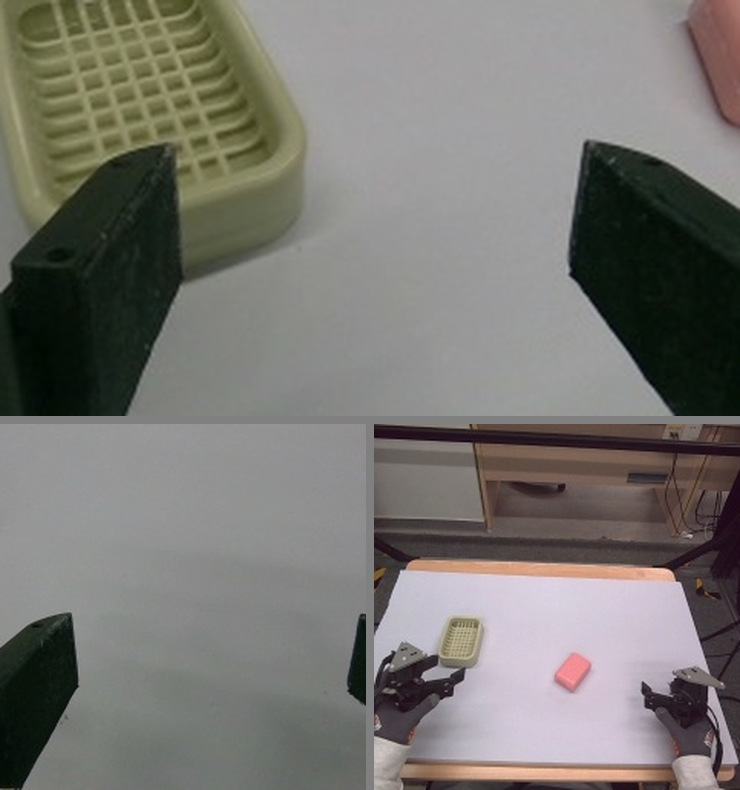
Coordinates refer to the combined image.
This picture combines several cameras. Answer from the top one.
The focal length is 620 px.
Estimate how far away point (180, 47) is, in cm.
23.7
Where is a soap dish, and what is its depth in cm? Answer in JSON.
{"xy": [137, 93], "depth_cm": 21.2}
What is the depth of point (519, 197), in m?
0.223
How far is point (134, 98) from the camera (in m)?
0.218
